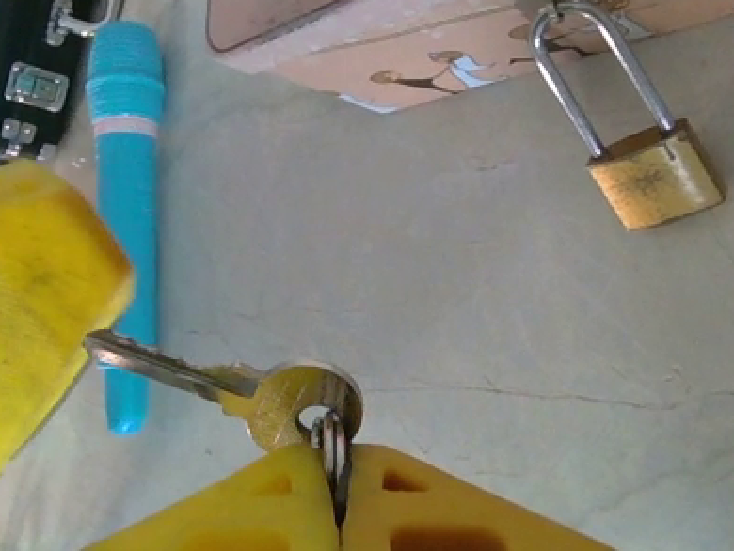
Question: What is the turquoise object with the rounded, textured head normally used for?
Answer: Amplifying or recording a voice

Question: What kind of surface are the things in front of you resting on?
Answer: A pale grey surface with thin cracks or veins

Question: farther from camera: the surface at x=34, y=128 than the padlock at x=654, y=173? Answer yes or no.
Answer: Yes.

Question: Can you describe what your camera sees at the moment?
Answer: My yellow gripper is holding a ring with keys on it, above a pale grey surface. A turquoise microphone lies on the left near part of a dark case with metal fittings, and a yellow object partly blocks the view at the left edge. At the top is a pinkish box with printed figures, with a brass padlock at the upper right.

